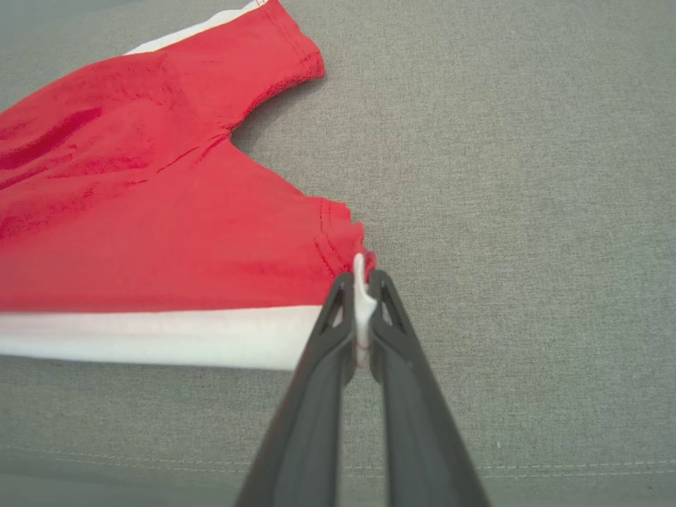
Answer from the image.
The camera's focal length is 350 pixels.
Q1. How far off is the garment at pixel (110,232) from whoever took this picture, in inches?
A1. 9.5

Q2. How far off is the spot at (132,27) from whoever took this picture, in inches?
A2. 15.0

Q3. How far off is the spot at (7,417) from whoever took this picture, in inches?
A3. 9.9

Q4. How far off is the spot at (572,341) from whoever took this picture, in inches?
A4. 8.1

